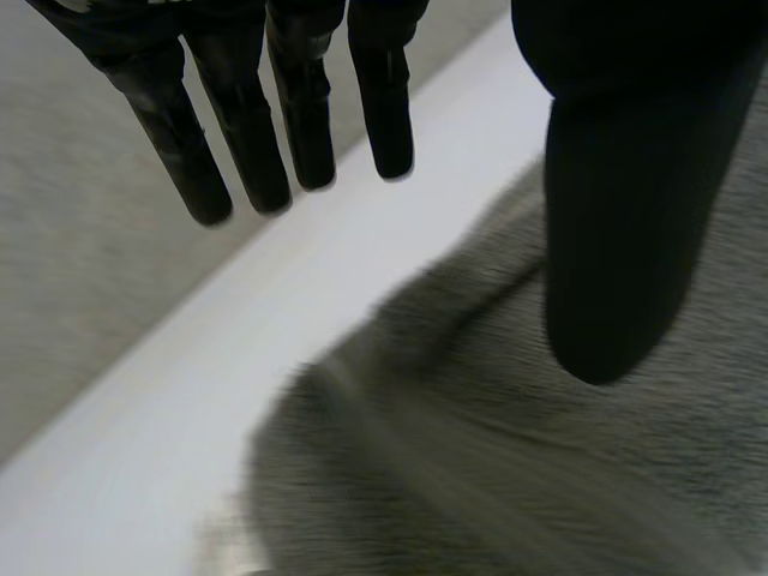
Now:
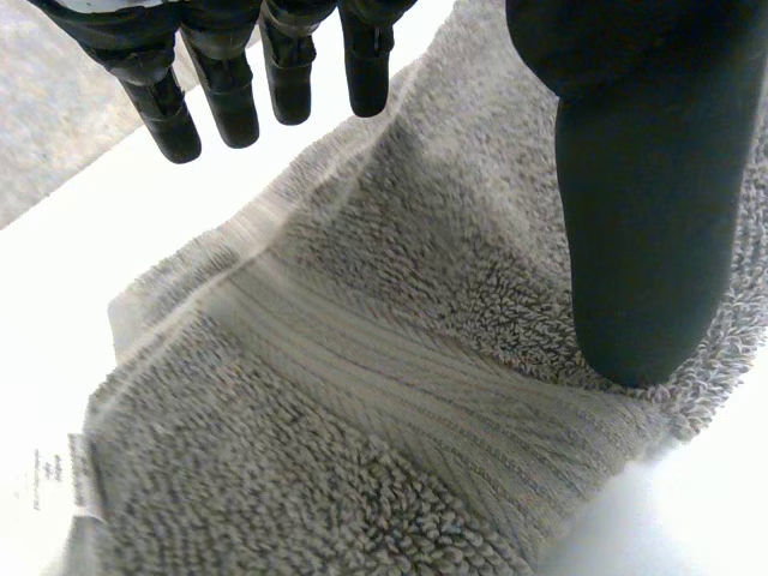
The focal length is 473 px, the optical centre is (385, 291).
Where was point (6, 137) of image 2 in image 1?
[129, 274]
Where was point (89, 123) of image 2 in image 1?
[196, 251]
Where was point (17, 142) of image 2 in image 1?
[137, 276]
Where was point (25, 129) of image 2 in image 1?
[144, 264]
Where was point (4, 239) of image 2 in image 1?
[125, 366]
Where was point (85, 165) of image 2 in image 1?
[192, 289]
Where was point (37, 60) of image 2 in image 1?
[156, 205]
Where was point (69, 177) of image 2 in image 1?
[178, 302]
